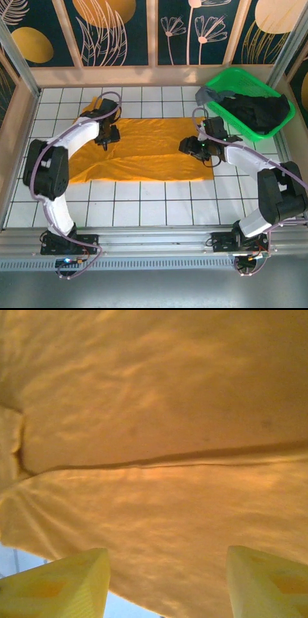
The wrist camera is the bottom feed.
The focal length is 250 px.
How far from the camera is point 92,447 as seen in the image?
239mm

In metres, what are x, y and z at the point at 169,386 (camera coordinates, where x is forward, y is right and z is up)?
(0.176, 0.011, 0.054)

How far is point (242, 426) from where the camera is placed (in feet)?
0.48

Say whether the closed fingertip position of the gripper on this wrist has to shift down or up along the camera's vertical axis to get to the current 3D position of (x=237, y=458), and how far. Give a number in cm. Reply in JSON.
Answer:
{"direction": "up", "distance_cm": 3.9}

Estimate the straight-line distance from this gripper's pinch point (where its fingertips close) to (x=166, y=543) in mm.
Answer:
104

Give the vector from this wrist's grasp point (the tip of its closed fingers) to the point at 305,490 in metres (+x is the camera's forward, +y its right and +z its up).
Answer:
(0.036, 0.074, 0.022)

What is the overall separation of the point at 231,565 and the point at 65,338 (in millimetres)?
250

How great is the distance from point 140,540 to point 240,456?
0.363 ft

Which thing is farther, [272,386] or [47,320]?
[47,320]

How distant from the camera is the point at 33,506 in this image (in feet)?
1.06

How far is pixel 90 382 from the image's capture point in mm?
230

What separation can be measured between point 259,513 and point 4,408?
35.1cm

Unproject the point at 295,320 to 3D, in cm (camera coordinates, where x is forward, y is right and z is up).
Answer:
(12.4, 7.1, 7.2)

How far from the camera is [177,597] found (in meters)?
0.19

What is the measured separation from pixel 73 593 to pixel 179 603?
0.15m

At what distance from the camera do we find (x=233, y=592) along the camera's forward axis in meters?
0.09

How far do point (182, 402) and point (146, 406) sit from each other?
0.03 metres

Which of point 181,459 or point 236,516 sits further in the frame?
point 181,459

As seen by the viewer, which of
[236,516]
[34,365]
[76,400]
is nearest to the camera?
[236,516]

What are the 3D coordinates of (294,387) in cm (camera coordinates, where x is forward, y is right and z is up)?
(12.7, 7.2, 3.9)

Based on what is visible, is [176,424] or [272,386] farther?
[176,424]

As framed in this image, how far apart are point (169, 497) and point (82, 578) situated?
0.12 m

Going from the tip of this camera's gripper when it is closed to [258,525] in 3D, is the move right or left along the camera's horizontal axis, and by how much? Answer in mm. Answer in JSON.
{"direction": "right", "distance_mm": 56}

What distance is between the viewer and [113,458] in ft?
0.73

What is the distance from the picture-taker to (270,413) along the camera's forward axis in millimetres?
136

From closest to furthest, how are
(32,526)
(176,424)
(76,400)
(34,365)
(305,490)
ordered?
(305,490)
(176,424)
(76,400)
(34,365)
(32,526)

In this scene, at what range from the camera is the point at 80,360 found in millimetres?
234
